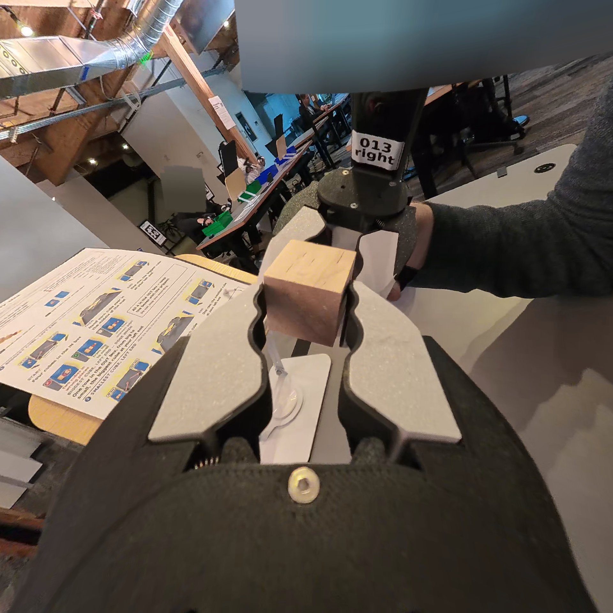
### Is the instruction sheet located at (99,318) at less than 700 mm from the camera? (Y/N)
Y.

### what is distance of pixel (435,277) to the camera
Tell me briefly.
311 mm or so.

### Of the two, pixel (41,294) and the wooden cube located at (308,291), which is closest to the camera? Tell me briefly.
Looks like the wooden cube located at (308,291).

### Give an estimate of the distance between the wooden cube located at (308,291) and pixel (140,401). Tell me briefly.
~75 mm

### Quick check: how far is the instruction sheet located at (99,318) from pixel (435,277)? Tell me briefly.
Somewhere around 491 mm.

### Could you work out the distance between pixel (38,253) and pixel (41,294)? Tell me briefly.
Somewhere around 4339 mm.

